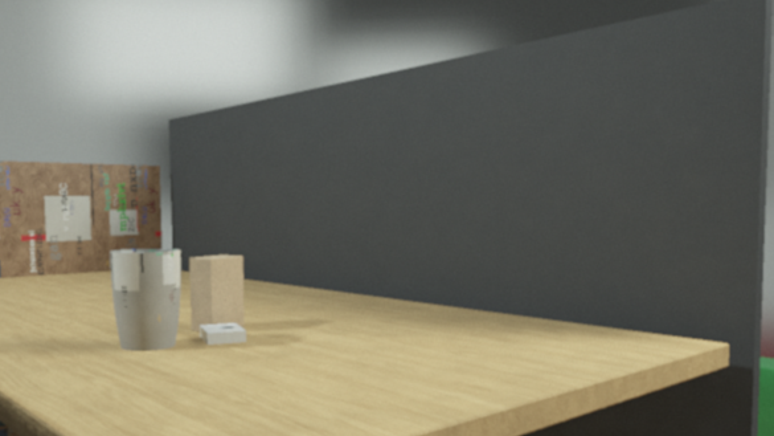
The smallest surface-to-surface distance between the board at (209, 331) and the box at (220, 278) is 1.5 centimeters.
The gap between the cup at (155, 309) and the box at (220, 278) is 6.7 centimeters.
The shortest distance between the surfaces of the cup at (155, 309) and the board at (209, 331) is 3.6 centimeters.
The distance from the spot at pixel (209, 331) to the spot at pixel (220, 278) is 10.8 centimeters.
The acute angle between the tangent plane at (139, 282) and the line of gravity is 2 deg.
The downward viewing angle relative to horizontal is 1 deg.
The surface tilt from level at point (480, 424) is 89 deg.
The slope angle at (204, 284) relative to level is 90 deg.
